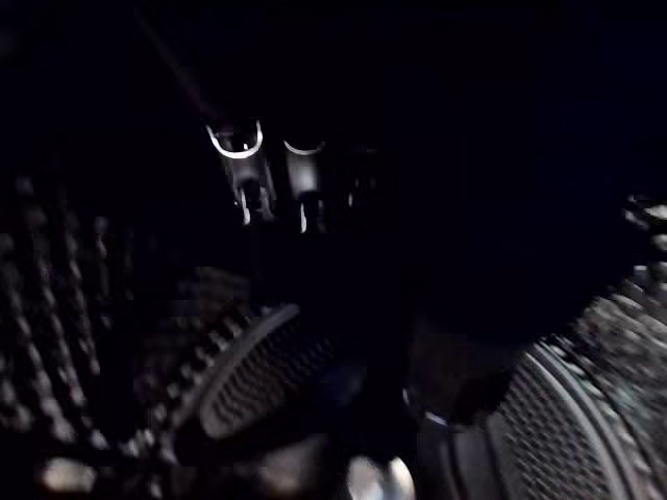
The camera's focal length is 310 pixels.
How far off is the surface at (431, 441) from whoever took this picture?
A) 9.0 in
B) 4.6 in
B)
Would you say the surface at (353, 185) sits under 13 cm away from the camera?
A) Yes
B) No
A)
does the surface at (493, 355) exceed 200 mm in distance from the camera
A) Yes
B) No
B)
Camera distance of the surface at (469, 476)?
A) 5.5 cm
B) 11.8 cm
B)
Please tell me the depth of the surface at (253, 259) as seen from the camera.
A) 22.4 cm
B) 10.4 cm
B)
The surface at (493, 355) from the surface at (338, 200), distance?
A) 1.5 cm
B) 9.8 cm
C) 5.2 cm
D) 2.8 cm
C)
